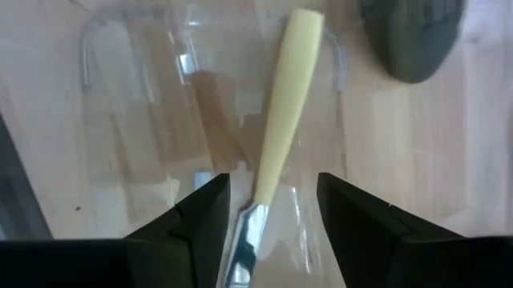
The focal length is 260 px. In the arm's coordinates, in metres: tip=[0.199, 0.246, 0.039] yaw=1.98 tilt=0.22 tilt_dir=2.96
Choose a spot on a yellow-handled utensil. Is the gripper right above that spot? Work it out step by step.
Yellow-handled utensil: at (280, 120)
Going straight down, the gripper lands at: (264, 162)
Offset right in the image ≈ 0.007 m
Offset up in the image ≈ 0.024 m
Image right, in the arm's axes = (cos(yaw), sin(yaw)) = (cos(1.98), sin(1.98)) = (-0.398, 0.917)
Image up, in the arm's axes = (-sin(yaw), cos(yaw)) = (-0.917, -0.398)
Move = offset right × image right + offset up × image up = 0.007 × (-0.398, 0.917) + 0.024 × (-0.917, -0.398) = (-0.025, -0.003) m
New position = tip + move = (0.199, 0.246) + (-0.025, -0.003) = (0.174, 0.243) m
Distance to move = √((-0.025)² + (-0.003)²) = 0.025 m
Lined up (within 0.02 m)? 0.025 ≥ 0.02, so no
